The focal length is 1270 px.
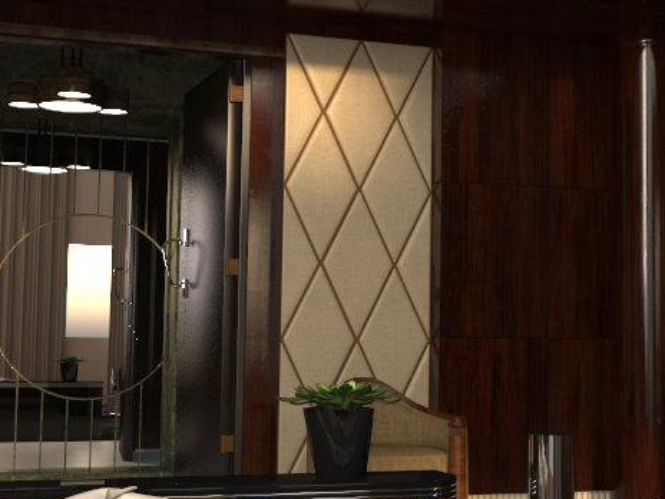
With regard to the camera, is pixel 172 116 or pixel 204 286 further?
pixel 172 116

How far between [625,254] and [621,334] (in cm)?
31

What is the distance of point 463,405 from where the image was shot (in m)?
4.92

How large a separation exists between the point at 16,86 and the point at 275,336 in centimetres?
165

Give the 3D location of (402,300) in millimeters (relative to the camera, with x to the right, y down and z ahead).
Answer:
(274, 199, 4977)

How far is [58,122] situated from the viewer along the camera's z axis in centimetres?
659

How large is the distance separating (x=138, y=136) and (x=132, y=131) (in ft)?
0.13

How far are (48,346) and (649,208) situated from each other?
10.5ft

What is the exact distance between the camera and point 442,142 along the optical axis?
497cm

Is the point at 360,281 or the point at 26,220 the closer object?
the point at 360,281

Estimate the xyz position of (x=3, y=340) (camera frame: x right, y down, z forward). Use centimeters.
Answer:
(-161, 45, 644)

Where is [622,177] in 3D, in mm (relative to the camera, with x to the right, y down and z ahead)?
(1129, -282, 4867)

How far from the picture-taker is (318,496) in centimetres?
256

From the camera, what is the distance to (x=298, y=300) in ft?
16.0

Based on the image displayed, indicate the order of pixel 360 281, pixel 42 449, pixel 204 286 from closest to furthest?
pixel 360 281 < pixel 204 286 < pixel 42 449

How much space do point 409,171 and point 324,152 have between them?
0.35m

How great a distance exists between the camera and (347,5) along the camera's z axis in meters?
4.72

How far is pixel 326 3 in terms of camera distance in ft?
15.5

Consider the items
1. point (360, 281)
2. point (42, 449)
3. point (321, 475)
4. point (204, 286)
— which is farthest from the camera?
point (42, 449)

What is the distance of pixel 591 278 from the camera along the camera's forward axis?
16.7ft

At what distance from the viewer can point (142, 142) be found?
6.69 m

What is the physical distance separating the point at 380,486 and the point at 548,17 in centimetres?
270

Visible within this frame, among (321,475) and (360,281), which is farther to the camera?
(360,281)
